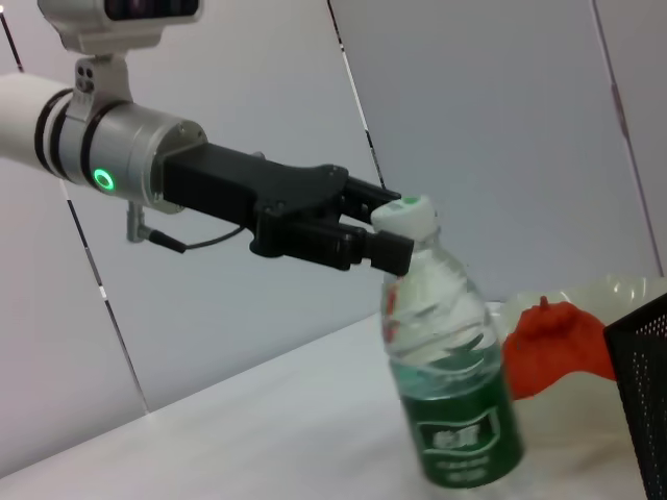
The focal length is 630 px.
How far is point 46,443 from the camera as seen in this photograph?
745mm

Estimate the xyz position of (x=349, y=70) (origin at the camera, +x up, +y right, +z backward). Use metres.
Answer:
(0.254, 0.013, -0.885)

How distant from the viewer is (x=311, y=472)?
0.48 metres

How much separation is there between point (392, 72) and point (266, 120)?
0.18 m

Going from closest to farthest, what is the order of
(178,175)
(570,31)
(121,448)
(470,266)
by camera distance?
(178,175), (570,31), (121,448), (470,266)

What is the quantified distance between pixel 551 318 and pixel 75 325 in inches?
21.93

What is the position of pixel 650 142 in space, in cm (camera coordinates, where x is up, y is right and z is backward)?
(9.2, 26.2, -53.8)

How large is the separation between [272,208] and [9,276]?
544mm

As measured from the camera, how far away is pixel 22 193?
72.8 cm

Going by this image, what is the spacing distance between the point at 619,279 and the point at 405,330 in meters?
0.28

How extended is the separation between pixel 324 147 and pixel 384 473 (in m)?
0.53

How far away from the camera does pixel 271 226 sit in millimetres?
308

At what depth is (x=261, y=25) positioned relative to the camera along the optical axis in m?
0.84

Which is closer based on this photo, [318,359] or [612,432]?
[612,432]

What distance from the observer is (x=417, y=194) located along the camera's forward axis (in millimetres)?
847

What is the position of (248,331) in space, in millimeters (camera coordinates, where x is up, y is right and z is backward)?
(-107, -122, -842)

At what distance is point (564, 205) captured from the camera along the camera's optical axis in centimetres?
63.9

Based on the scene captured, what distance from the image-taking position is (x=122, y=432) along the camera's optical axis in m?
0.73

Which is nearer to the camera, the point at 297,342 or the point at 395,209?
the point at 395,209

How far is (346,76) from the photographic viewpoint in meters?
0.89

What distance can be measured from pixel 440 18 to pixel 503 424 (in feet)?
1.64

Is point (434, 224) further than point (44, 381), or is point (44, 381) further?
point (44, 381)

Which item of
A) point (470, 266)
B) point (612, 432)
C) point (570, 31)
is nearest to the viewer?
point (612, 432)
